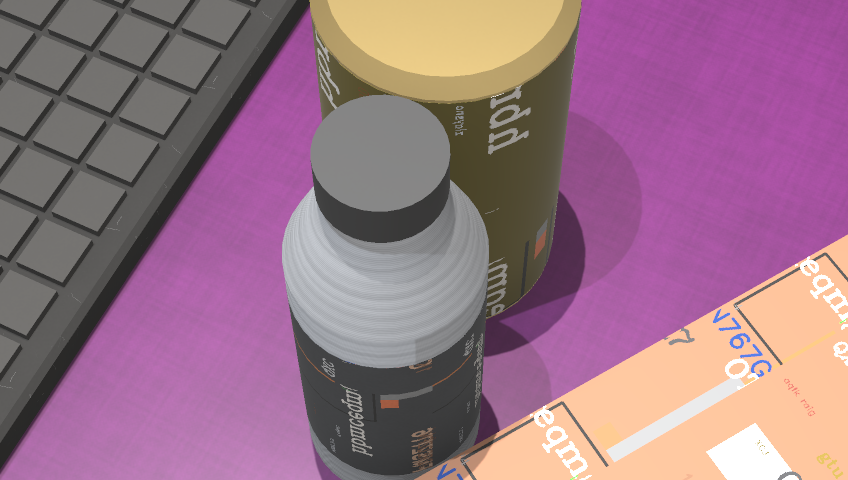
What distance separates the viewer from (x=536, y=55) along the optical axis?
380mm

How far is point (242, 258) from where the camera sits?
49.1 centimetres

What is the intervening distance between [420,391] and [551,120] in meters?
0.07

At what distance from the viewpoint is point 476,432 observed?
0.46 metres

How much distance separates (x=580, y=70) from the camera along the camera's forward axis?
0.53 metres

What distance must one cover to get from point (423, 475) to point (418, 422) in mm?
29

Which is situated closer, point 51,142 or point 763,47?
point 51,142

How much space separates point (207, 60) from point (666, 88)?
0.15 meters

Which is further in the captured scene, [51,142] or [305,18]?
[305,18]

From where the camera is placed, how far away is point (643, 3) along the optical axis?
540mm

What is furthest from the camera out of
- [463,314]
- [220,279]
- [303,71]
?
[303,71]

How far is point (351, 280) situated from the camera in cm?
36.2

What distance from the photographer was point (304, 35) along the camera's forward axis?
0.53m

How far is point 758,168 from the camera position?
1.662 ft

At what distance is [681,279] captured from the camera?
0.49 metres

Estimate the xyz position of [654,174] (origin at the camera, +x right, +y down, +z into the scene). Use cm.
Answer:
(7.2, -2.0, 50.6)

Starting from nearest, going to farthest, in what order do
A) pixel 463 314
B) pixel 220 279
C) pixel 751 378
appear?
pixel 463 314, pixel 751 378, pixel 220 279

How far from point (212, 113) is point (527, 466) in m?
0.15

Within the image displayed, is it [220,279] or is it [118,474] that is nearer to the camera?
[118,474]

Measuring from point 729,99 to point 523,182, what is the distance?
0.417 feet

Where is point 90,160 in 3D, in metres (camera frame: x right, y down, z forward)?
(-0.101, -0.024, 0.489)

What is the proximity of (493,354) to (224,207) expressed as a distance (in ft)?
0.32

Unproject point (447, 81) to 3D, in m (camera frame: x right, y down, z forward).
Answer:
(0.005, -0.037, 0.375)
